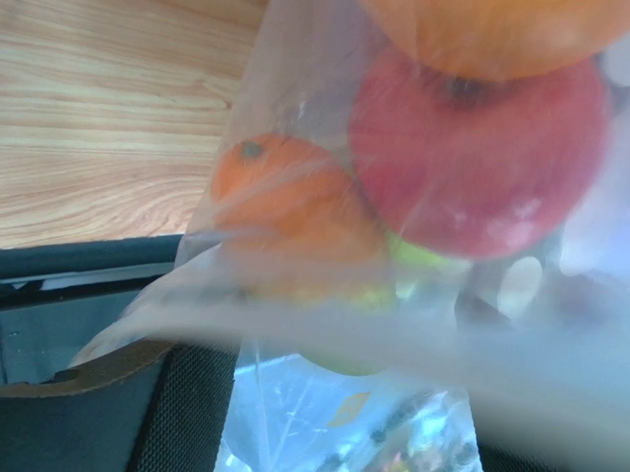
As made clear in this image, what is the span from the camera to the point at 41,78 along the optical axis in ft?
0.543

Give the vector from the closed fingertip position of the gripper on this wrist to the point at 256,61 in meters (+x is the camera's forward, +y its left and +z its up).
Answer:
(0.055, 0.040, 0.103)

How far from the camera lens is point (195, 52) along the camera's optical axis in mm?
184

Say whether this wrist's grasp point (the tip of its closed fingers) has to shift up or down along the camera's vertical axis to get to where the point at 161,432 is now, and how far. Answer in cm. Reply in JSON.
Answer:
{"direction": "down", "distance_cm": 1.8}

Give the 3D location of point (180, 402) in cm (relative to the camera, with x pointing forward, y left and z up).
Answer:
(9.5, 2.9, -3.6)

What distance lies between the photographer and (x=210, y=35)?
0.599ft

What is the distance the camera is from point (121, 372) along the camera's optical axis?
7.7 centimetres

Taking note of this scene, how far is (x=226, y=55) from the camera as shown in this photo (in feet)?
0.627

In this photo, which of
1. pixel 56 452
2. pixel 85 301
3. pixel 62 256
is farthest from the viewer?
pixel 85 301

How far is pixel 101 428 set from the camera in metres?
0.066

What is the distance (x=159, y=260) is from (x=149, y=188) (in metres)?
0.056

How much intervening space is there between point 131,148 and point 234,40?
0.067 m

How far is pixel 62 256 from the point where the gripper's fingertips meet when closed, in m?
0.159

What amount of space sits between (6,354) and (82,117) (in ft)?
0.481

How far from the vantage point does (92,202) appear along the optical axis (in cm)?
20.9

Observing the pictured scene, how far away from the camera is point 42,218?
0.667 ft

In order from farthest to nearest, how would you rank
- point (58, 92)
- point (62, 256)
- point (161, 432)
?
point (62, 256) > point (58, 92) > point (161, 432)

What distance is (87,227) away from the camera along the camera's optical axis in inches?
8.56

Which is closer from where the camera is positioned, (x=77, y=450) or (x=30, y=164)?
(x=77, y=450)

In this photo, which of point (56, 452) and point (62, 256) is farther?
point (62, 256)

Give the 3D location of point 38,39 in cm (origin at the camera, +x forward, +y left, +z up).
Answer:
(15.7, 9.6, 6.9)

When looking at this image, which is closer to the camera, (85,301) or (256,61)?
(256,61)

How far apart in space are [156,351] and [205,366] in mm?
23

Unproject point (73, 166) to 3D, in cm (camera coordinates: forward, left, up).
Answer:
(19.4, 10.4, 3.0)

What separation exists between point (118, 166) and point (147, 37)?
0.060m

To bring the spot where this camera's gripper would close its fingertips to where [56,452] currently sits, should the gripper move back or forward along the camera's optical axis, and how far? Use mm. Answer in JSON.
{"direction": "back", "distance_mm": 89}

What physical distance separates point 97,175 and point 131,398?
0.503 ft
